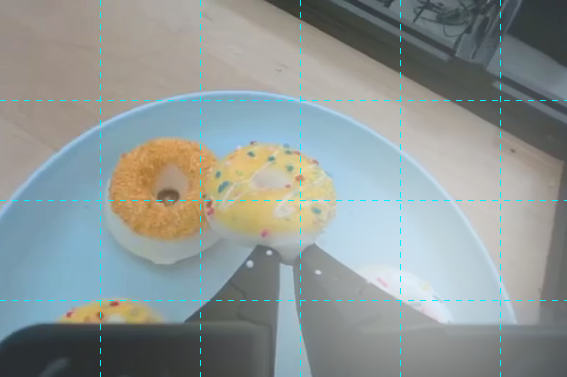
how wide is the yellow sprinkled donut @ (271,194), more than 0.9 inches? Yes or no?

yes

